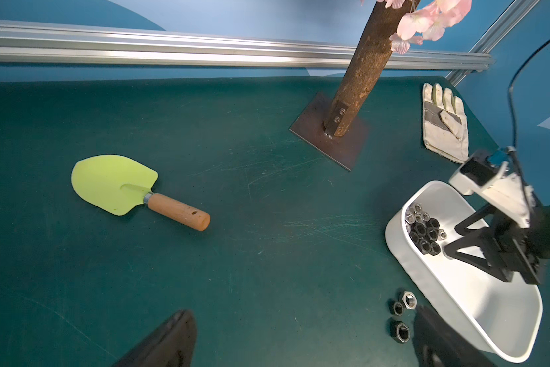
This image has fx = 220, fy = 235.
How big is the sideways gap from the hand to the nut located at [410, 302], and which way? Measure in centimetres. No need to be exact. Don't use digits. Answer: Seventeen centimetres right
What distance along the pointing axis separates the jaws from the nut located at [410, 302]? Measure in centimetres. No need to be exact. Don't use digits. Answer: Seventeen centimetres
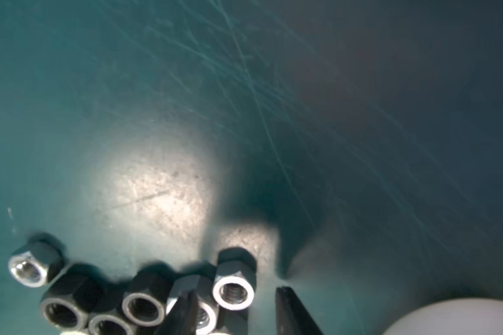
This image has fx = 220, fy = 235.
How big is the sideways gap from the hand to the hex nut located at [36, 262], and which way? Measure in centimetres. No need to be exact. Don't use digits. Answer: Nine centimetres left
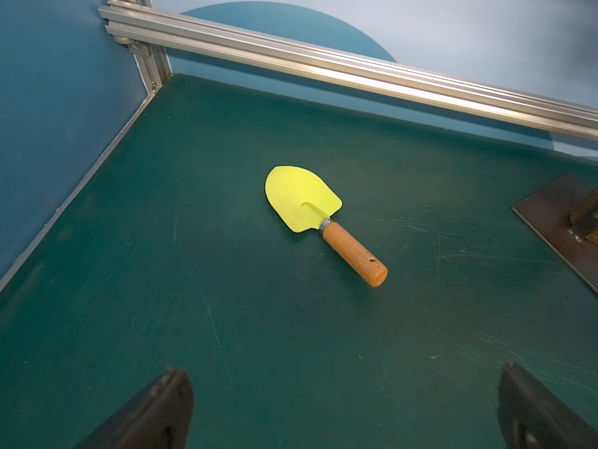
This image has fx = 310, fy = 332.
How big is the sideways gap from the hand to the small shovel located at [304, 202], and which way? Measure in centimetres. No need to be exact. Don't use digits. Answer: Five centimetres left
